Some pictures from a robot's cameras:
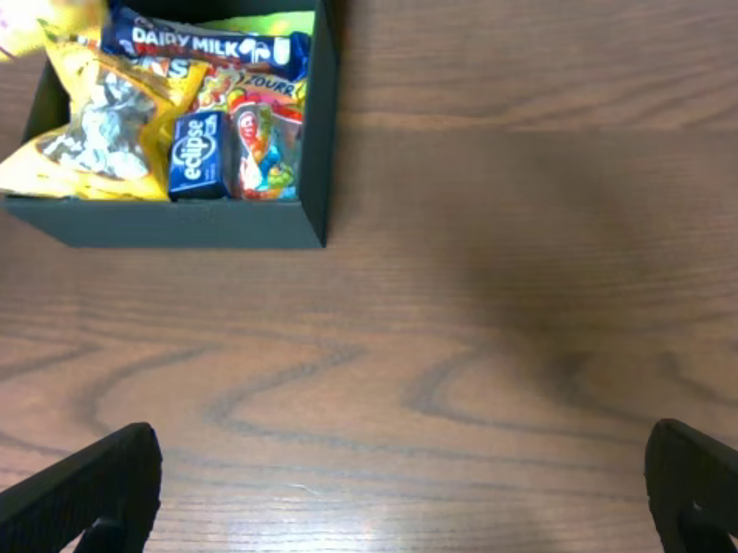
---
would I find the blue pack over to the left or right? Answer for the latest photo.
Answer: Left.
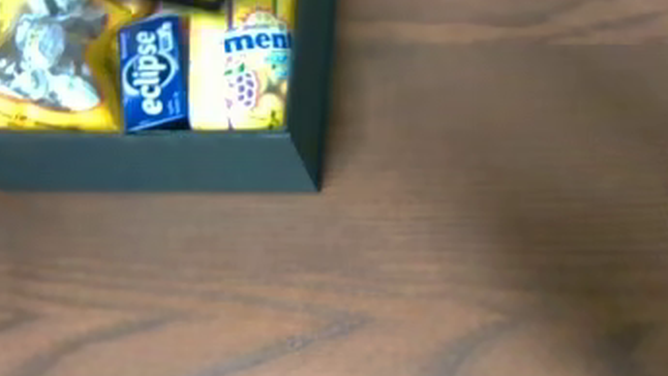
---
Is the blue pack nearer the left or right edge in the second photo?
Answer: Left.
